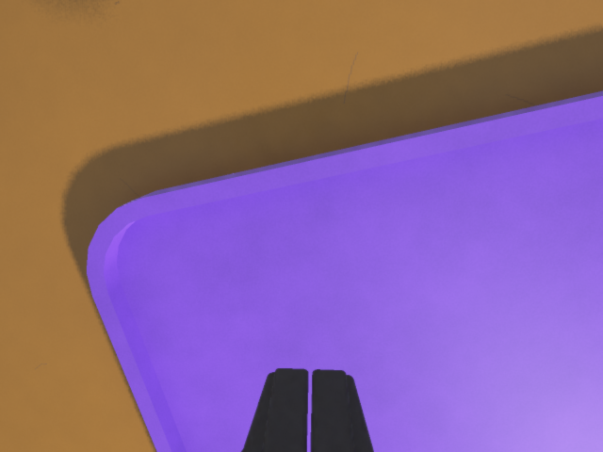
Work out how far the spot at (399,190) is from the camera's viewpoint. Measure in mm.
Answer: Looks like 163 mm.
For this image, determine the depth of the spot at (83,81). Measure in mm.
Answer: Around 163 mm.
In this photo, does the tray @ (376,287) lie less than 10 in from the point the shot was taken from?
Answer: Yes.
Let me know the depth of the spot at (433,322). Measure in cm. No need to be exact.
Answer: It's about 18 cm away.
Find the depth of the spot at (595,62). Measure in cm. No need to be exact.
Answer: It's 15 cm away.
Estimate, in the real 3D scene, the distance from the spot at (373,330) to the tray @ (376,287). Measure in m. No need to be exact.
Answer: roughly 0.02 m
